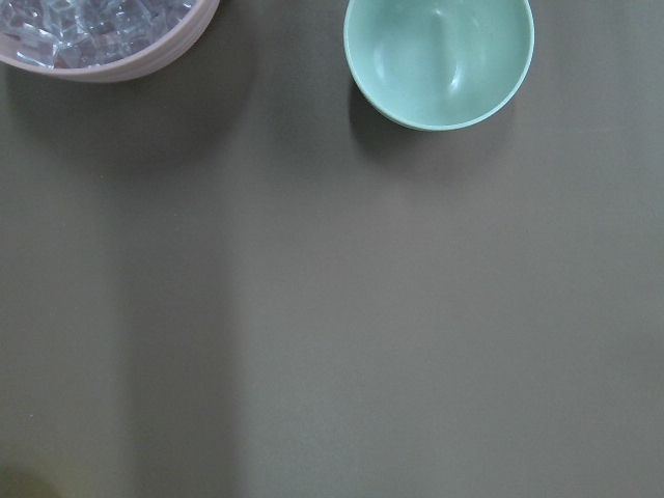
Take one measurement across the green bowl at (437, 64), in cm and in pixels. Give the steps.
Actual size ≈ 12.8 cm
Edge pixels: (349, 65), (529, 65)
Size in the image = 529 - 349 = 180 px
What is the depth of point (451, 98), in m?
0.386
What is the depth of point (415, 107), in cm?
38.7
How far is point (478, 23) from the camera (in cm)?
37.7
